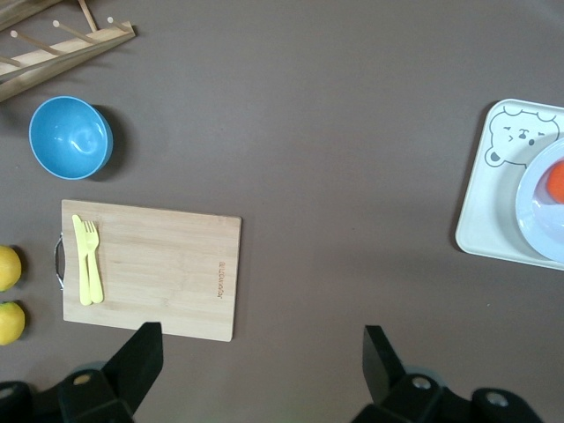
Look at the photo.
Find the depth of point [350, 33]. approx. 0.563 m
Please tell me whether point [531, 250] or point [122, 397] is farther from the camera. point [531, 250]
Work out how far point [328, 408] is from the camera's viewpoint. approx. 0.670 m
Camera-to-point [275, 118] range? approx. 0.590 m
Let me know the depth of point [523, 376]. approx. 0.640 m
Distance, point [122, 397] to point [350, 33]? approx. 0.599 m
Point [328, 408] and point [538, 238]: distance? approx. 0.503 m
